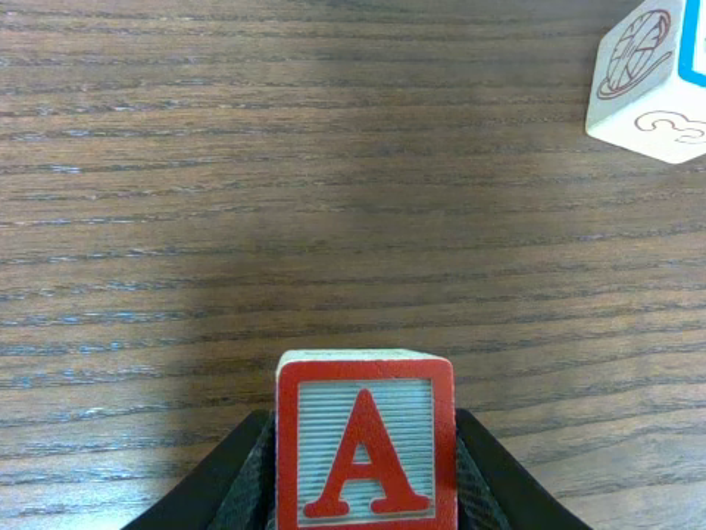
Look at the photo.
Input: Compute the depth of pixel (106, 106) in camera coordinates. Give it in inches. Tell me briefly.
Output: Pixel (106, 106) lies at roughly 4.2 inches from the camera.
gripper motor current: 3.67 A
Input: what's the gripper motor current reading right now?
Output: The gripper motor current reads 3.67 A.
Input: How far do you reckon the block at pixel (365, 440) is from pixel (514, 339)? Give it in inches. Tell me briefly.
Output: Taking depth into account, the block at pixel (365, 440) and pixel (514, 339) are 2.2 inches apart.
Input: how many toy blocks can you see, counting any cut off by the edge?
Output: two
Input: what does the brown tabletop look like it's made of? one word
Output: wood
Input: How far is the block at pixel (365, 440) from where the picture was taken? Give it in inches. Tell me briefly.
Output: From where the picture was taken, the block at pixel (365, 440) is about 3.0 inches away.
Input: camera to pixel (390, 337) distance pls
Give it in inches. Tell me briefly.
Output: The range from the camera to pixel (390, 337) is 4.4 inches.
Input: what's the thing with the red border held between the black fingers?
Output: a toy letter block
